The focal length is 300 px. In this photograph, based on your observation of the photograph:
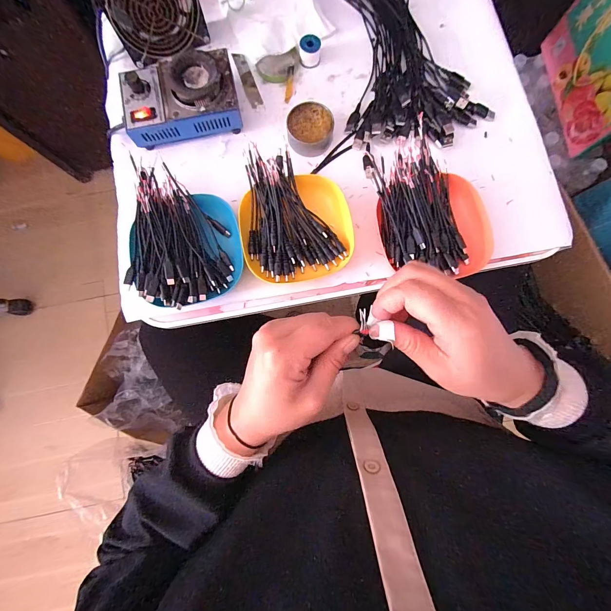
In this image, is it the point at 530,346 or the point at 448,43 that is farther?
the point at 448,43

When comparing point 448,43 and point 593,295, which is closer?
point 448,43

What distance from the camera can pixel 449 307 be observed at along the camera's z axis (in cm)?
19.2

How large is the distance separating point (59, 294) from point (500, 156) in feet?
4.102

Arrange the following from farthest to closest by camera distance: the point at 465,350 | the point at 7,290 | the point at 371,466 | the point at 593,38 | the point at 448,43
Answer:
the point at 7,290 → the point at 593,38 → the point at 448,43 → the point at 371,466 → the point at 465,350

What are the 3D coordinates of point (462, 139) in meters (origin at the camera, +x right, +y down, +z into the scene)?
(0.220, -0.233, 0.414)

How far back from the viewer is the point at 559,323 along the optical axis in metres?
0.619

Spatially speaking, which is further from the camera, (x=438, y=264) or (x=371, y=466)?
(x=438, y=264)

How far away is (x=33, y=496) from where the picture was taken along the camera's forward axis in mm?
901

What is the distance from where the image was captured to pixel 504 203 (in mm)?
401

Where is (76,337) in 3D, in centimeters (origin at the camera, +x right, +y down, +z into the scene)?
(-83.1, 11.8, 107.3)

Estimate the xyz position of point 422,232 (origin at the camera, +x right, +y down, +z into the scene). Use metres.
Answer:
(0.141, -0.088, 0.358)

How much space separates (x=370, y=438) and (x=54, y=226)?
119.7 cm

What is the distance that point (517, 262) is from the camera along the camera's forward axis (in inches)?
15.60

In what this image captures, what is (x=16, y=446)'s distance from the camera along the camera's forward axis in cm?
96.5

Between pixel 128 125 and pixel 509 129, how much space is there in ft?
1.697

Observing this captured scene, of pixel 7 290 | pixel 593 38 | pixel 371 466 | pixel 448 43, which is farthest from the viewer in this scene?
pixel 7 290

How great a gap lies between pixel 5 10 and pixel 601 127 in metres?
1.130

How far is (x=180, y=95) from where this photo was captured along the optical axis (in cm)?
37.8

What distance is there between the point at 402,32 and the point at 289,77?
17.8cm

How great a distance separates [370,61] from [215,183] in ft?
0.966

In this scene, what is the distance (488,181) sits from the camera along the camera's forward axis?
0.407 meters

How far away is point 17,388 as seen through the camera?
93.7 cm
